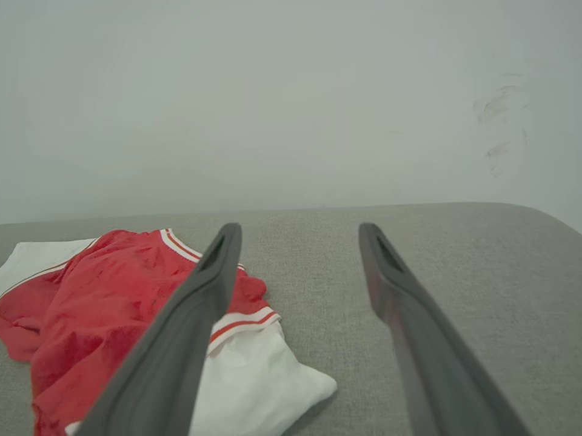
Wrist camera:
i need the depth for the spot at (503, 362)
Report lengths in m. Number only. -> 0.211
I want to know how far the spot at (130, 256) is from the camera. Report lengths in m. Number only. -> 0.306
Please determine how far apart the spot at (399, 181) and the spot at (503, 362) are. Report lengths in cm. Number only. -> 46.3
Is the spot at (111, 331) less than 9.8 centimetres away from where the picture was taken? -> No.
